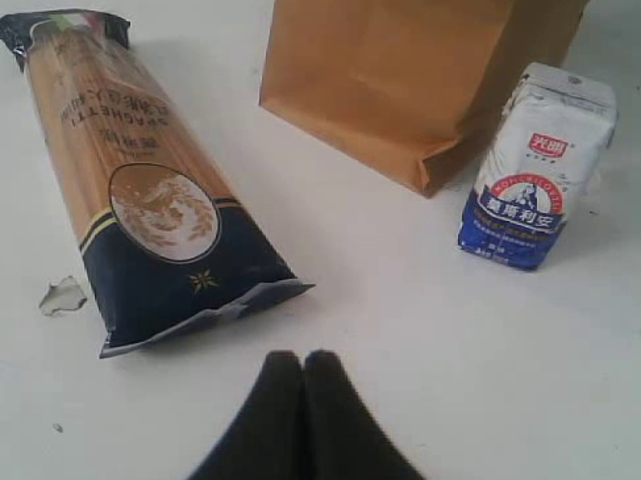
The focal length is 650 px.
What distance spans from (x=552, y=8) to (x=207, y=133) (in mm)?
225

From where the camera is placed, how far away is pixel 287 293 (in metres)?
0.310

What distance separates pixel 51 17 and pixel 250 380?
281 mm

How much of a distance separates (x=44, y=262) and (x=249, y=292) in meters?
0.108

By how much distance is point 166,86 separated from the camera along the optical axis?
453 millimetres

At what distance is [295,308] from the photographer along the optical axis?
322 millimetres

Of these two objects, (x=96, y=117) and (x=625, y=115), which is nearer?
(x=96, y=117)

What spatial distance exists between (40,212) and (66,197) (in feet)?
0.075

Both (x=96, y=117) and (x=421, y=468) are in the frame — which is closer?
(x=421, y=468)

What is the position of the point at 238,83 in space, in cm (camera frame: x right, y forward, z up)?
(-6.0, 47.3, 11.6)

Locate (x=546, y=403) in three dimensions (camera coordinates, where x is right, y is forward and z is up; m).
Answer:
(0.104, 0.308, -0.075)

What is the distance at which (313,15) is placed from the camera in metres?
0.385

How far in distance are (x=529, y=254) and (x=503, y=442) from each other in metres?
0.111

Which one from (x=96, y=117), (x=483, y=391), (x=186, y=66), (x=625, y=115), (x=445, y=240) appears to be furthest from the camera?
(x=625, y=115)

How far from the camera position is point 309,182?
401 mm

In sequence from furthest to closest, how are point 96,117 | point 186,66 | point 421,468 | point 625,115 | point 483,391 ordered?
point 625,115 → point 186,66 → point 96,117 → point 483,391 → point 421,468

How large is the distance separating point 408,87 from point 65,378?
0.240 meters

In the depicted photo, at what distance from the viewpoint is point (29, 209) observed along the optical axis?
338 millimetres

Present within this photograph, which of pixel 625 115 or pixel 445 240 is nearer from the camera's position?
pixel 445 240

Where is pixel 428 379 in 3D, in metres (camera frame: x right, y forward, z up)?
(0.050, 0.306, -0.065)

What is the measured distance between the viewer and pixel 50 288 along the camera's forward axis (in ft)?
0.996

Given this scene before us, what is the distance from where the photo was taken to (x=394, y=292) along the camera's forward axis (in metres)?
0.343

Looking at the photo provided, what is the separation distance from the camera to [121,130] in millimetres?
338
